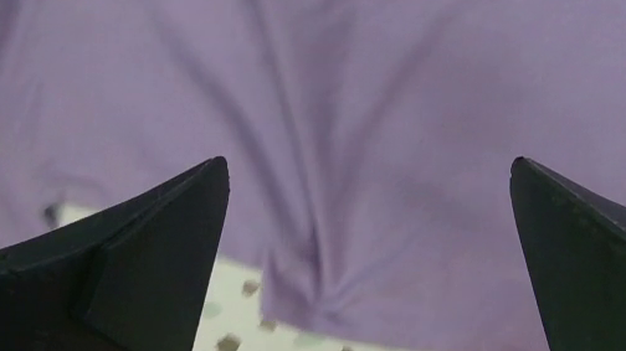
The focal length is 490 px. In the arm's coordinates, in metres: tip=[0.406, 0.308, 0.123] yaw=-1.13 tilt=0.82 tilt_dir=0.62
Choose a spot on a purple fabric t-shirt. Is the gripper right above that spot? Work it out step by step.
Purple fabric t-shirt: at (375, 3)
Going straight down, the gripper lands at: (409, 129)
Offset right in the picture ≈ -0.017 m
Offset up in the picture ≈ 0.064 m
Picture right, in the arm's axes = (cos(yaw), sin(yaw)) = (cos(-1.13), sin(-1.13)) = (0.427, -0.904)
Picture up, in the arm's axes = (-sin(yaw), cos(yaw)) = (0.904, 0.427)
Move = offset right · picture right + offset up · picture up = -0.017 · (0.427, -0.904) + 0.064 · (0.904, 0.427) = (0.051, 0.043) m
Target = tip + move = (0.406, 0.308) + (0.051, 0.043) = (0.457, 0.351) m
Distance to move = √(0.051² + 0.043²) = 0.067 m
Lined up (within 0.02 m)? 0.067 ≥ 0.02, so no
